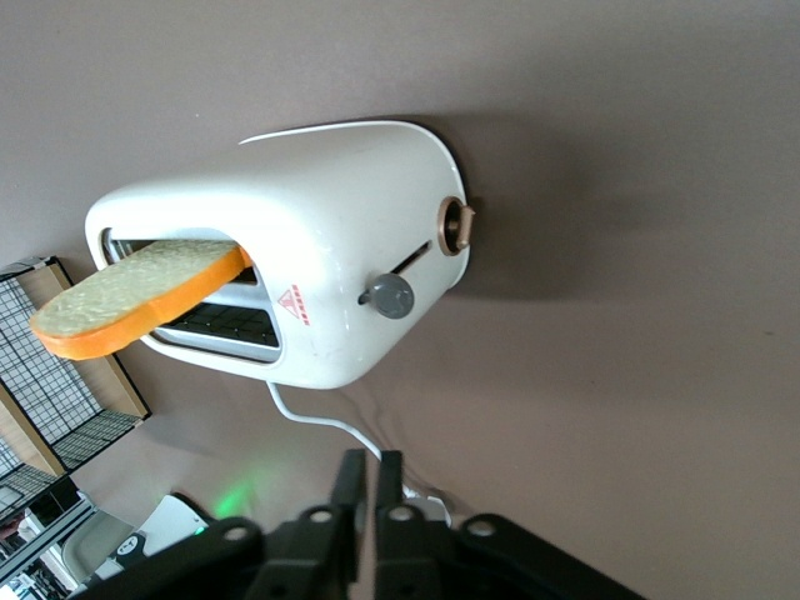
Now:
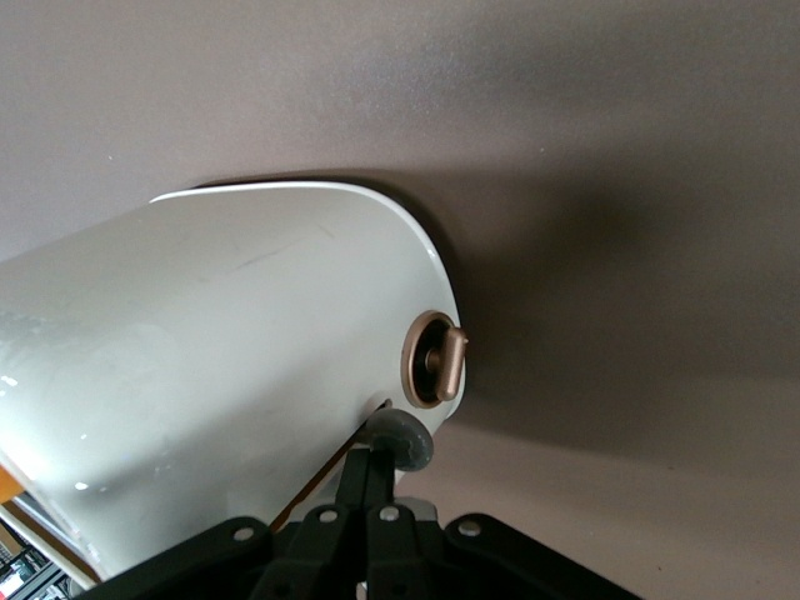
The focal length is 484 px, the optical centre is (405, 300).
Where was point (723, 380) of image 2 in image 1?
[621, 236]
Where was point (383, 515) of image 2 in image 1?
on the gripper
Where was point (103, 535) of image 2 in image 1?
[311, 264]
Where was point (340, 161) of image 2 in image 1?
[389, 110]
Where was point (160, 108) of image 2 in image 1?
[250, 75]
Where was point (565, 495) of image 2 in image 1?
[532, 339]
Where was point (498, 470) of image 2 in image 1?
[486, 329]
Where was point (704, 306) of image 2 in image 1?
[609, 189]
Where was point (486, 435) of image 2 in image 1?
[479, 302]
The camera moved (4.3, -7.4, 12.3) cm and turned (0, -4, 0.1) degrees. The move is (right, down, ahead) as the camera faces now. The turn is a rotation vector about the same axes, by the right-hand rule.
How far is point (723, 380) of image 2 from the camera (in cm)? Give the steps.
In image 1: (621, 236)
Lens distortion: small
With the camera's turn undone = (621, 236) rotated by (0, 4, -0.1) degrees = (663, 233)
Shift in y = 233 - 380 = -147 px
Pixels from centre = 233 - 300 = -67 px
Depth = (focal length * move down - pixels from centre * move ahead) / shift = (484 * (-7.4) - (-67) * 12.3) / (-147) = (-3581.6 - (-824.1)) / (-147) = -2757.5 / (-147) = 18.8 cm
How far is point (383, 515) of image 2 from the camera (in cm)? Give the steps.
In image 1: it moves with the camera, so can't triangulate
Depth by eye ≈ 10.9 cm
